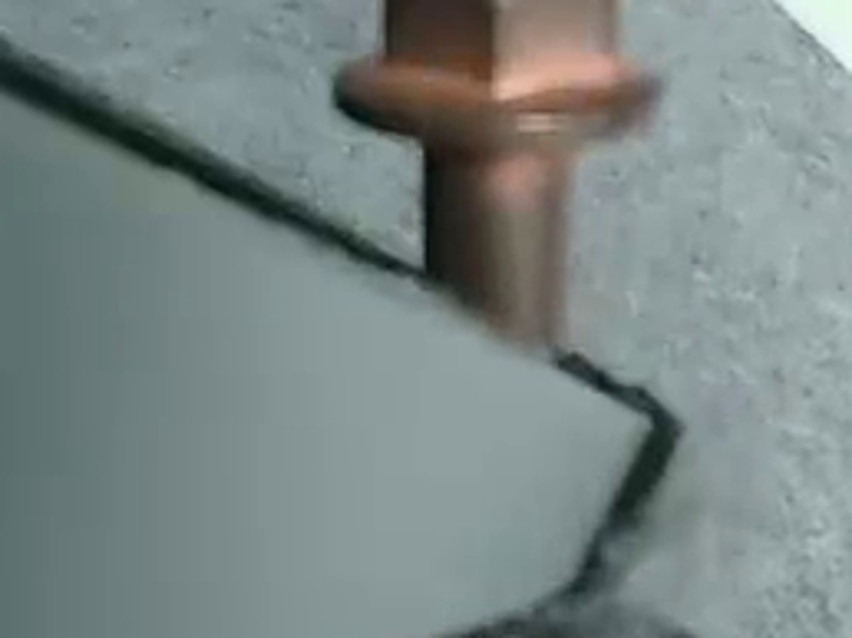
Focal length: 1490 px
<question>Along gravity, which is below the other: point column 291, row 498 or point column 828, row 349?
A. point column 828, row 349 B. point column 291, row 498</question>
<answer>A</answer>
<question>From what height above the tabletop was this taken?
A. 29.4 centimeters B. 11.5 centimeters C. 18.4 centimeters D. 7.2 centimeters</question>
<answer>C</answer>
